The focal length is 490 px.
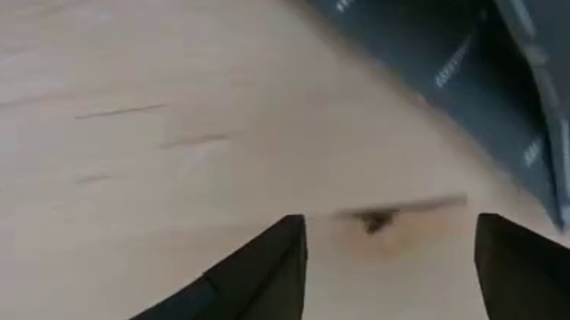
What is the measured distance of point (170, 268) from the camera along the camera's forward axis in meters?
0.143

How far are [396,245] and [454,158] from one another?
31mm

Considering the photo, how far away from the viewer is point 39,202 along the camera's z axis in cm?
14.1

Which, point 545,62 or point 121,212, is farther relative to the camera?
point 121,212

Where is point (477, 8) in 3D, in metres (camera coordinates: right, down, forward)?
(0.050, -0.040, 0.123)

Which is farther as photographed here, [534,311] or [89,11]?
[89,11]

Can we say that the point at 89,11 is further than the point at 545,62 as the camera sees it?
Yes

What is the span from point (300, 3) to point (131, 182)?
69 mm

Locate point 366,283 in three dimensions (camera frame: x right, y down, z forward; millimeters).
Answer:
(24, 37, 144)

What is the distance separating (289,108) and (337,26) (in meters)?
0.027

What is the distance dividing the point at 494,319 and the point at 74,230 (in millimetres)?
112

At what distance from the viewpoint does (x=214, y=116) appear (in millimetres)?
139

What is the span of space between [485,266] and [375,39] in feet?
0.204

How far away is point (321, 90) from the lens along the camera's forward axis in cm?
13.8

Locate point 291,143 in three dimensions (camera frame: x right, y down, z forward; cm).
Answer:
(0.2, -0.5, 14.0)

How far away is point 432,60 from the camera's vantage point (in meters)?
0.122

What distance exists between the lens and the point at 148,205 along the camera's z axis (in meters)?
0.141

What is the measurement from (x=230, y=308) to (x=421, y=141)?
92 mm

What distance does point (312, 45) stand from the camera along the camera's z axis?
13.7 centimetres

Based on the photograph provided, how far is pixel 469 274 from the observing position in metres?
0.144

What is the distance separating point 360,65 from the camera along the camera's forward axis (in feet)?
0.450
